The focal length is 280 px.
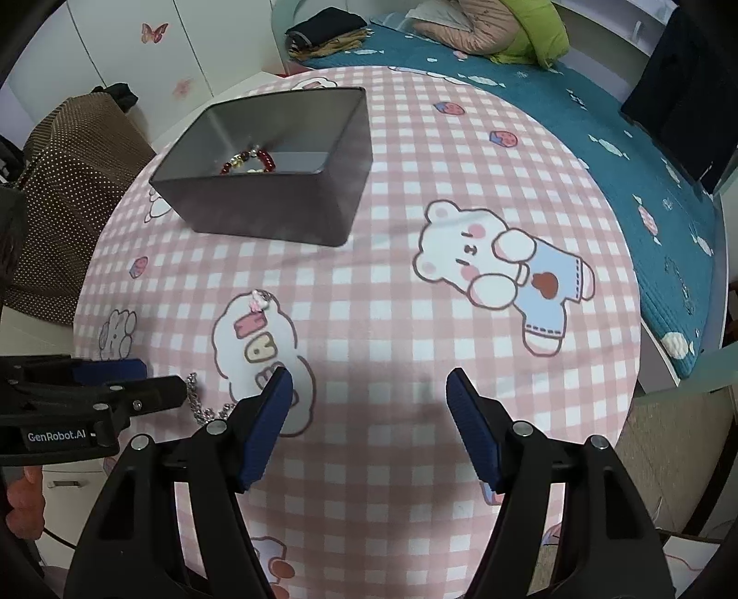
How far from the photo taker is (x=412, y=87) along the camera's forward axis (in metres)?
0.256

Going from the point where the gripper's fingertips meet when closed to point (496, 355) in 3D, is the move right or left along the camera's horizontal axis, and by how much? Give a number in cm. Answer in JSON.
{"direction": "right", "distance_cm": 7.3}

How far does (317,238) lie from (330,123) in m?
0.097

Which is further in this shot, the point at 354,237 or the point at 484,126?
the point at 484,126

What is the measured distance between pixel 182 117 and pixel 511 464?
150.3cm

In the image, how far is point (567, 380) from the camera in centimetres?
13.9

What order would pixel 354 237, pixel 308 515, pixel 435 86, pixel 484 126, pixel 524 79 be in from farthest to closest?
pixel 524 79 → pixel 435 86 → pixel 484 126 → pixel 354 237 → pixel 308 515

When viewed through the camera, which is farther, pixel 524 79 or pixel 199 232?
pixel 524 79

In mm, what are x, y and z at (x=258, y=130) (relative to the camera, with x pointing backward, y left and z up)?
(-202, 95, 147)

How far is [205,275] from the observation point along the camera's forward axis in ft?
0.619

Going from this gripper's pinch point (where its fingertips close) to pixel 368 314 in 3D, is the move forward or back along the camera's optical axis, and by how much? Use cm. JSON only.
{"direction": "forward", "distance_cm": 3.7}

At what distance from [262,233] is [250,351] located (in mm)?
82

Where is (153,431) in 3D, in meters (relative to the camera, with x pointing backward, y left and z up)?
(-0.148, 0.159, -0.097)

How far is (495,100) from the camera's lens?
0.787 ft

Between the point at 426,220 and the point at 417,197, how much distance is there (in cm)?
2.2

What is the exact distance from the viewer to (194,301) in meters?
0.182

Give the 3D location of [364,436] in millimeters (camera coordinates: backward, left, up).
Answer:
(-142, 2, -74)

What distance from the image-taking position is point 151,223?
0.221m

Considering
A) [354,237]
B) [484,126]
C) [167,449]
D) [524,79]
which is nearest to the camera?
[167,449]

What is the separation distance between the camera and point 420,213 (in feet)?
0.622

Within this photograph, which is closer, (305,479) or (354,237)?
(305,479)

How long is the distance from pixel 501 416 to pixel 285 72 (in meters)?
1.573

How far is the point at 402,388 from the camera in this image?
15.0 cm

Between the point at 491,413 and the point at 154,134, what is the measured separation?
1.488m

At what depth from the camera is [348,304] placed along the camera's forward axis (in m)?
0.170

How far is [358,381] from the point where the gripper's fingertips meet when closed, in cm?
2.7

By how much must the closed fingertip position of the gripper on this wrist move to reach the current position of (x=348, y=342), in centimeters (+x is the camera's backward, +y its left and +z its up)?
(-3.3, 1.2, 1.2)
